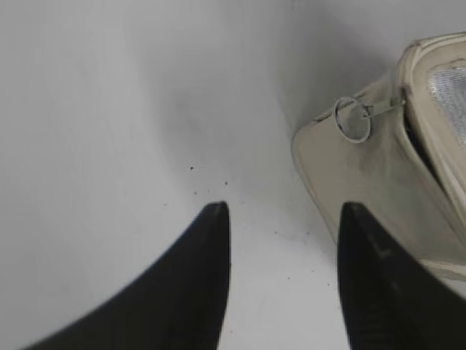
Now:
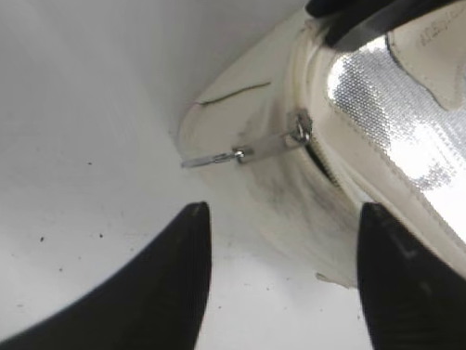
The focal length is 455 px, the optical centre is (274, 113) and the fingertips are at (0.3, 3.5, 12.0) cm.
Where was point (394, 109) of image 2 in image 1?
out of view
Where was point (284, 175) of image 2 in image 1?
[379, 135]
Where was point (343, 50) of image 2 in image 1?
[442, 64]
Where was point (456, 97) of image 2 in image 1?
out of view
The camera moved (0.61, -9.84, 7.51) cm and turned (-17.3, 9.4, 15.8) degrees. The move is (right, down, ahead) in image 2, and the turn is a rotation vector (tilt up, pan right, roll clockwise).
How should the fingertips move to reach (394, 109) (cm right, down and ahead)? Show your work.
Same point in image 1: out of view, so can't triangulate
Depth ≈ 17.9 cm
Right of the camera = (x - centre x) · depth / focal length = (394 - 274) · 17.9 / 455 = 4.7 cm
Down from the camera = (y - centre y) · depth / focal length = (109 - 113) · 17.9 / 455 = -0.2 cm
Offset = (right, down, depth) - fingertips = (4.7, -0.2, 17.9) - (0.3, 3.5, 12.0) = (4.4, -3.7, 5.9) cm
Between the fingers? no
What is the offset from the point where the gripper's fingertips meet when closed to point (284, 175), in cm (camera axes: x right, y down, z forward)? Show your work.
Same point in image 1: (379, 135)
Lens distortion: small
With the camera's turn undone = (379, 135) rotated by (17.3, -9.4, -15.8) degrees = (288, -22)
Disparity in y = -22 - 175 = -197 px
Pixels from centre = -22 - 113 = -135 px
Depth = (focal length · move down - pixels from centre · move ahead) / disparity = (455 · (-9.84) - (-135) · 7.51) / (-197) = (-4477.2 - (-1013.85)) / (-197) = -3463.35 / (-197) = 17.6 cm
Right of the camera = (x - centre x) · depth / focal length = (284 - 274) · 17.6 / 455 = 0.4 cm
Down from the camera = (y - centre y) · depth / focal length = (175 - 113) · 17.6 / 455 = 2.4 cm
Offset = (right, down, depth) - fingertips = (0.4, 2.4, 17.6) - (0.3, 3.5, 12.0) = (0.1, -1.1, 5.6) cm
Between the fingers? no
